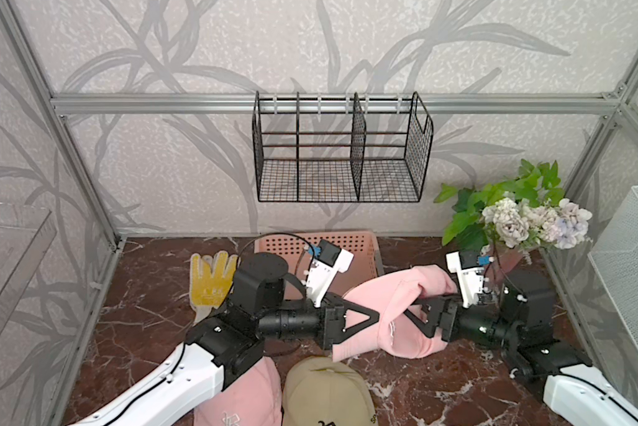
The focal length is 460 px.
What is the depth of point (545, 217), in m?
0.87
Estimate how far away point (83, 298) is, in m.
1.14
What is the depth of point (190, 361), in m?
0.54
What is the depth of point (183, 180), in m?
1.14
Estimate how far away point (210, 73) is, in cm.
93.1
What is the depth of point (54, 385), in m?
1.01
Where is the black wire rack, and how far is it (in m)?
(305, 149), 1.067 m
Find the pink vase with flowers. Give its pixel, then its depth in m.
(519, 217), 0.852 m
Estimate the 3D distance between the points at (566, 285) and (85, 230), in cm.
123.7
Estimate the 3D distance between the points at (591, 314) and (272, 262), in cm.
88.7
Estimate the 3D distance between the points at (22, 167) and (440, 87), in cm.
86.8
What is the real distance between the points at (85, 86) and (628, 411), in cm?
107.9
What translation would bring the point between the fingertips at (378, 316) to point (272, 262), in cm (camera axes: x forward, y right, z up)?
-9.3, -15.2, 7.9
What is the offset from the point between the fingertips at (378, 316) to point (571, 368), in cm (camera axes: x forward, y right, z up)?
-10.6, 22.9, -5.7
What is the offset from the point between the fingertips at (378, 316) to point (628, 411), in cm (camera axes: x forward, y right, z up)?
-17.7, 25.3, -9.0
